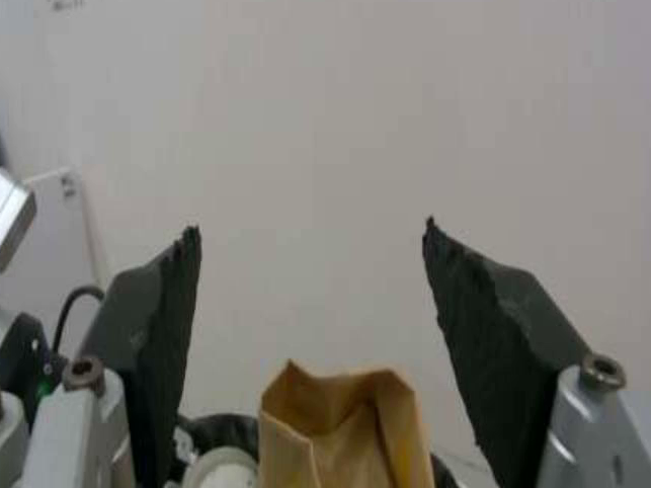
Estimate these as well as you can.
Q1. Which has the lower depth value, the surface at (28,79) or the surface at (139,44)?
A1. surface at (139,44)

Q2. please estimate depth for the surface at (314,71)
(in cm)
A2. 65.1

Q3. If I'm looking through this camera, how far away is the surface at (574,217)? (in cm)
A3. 51.8

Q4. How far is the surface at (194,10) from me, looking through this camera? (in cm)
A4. 74.1

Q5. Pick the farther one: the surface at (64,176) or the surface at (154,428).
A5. surface at (64,176)

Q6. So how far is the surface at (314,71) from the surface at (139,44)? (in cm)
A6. 36.0

